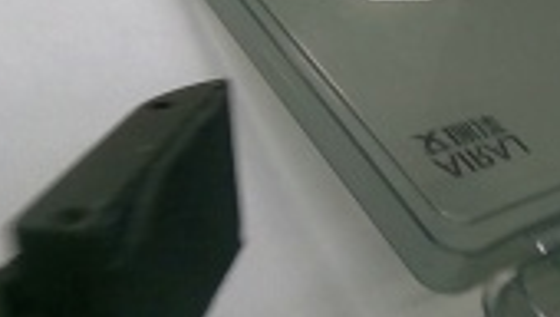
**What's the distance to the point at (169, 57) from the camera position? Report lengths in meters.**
Estimated at 0.185 meters.

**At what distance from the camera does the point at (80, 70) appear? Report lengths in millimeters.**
Maybe 176 millimeters.

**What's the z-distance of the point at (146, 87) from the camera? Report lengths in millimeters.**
Roughly 177 millimeters from the viewpoint.

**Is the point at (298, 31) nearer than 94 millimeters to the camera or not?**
nope

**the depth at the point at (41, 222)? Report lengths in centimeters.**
Somewhere near 7.0 centimeters.

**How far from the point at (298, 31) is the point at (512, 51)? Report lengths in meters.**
Roughly 0.070 meters in a straight line.

